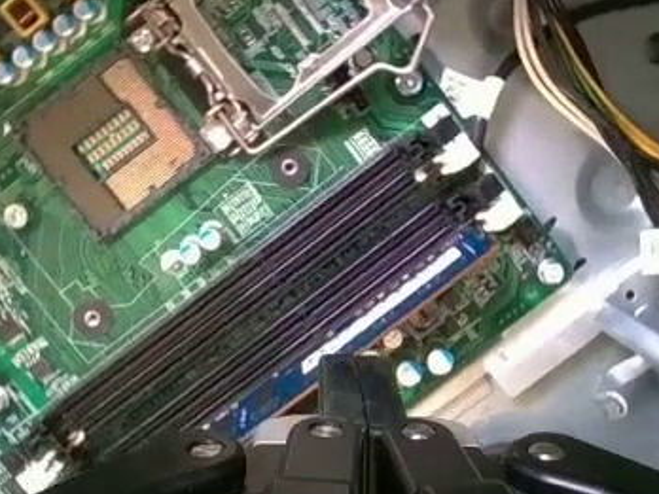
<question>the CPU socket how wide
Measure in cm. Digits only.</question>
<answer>4</answer>
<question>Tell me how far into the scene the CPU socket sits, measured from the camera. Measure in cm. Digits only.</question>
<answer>22</answer>
